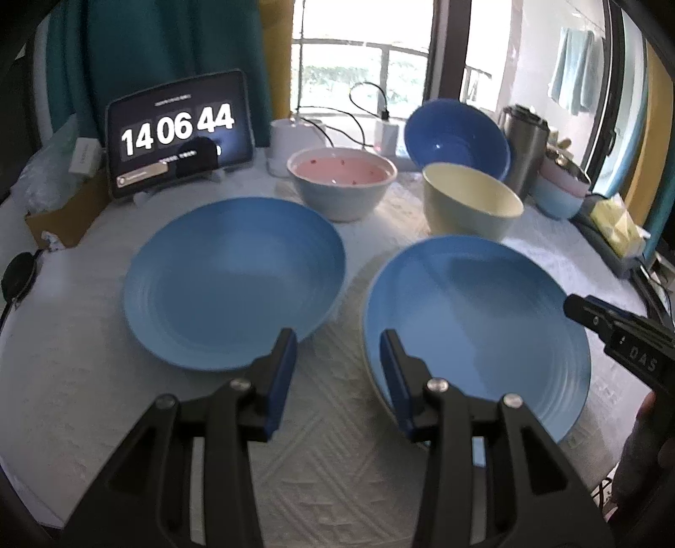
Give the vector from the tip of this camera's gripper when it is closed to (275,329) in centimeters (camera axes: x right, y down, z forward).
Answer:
(-4.2, 0.5, 4.4)

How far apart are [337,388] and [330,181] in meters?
0.250

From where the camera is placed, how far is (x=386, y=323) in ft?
0.555

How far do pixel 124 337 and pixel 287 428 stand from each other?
0.151 meters

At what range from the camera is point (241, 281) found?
19.9cm

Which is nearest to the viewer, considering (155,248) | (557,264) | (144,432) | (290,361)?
(144,432)

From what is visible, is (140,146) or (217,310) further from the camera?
(140,146)

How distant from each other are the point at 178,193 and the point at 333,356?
0.317 metres

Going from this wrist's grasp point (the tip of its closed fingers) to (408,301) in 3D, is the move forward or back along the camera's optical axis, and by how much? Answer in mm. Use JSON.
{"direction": "forward", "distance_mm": 56}

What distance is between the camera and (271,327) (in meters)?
0.175

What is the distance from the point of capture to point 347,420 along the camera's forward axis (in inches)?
5.36

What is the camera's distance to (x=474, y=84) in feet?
5.099

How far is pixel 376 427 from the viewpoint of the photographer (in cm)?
13.4

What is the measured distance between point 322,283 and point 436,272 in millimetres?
94

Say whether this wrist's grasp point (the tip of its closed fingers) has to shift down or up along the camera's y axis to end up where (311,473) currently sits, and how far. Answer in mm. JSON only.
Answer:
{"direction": "down", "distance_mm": 77}

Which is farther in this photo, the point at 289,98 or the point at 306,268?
the point at 289,98

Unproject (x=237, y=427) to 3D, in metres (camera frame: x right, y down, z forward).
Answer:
(-0.027, 0.044, 0.059)

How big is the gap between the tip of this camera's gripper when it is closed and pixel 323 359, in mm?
42

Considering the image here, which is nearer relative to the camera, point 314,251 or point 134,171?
point 314,251

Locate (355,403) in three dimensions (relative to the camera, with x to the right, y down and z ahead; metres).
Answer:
(0.012, 0.080, 0.144)

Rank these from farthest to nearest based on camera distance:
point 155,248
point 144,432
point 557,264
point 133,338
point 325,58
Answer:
point 325,58 → point 557,264 → point 155,248 → point 133,338 → point 144,432

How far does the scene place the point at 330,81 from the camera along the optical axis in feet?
4.973

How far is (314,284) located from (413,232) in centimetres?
13.9

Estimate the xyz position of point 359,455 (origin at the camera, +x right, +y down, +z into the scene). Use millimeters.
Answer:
(14, 105, 121)

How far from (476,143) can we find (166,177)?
0.485 m

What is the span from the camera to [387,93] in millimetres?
1631

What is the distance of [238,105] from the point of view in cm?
32.5
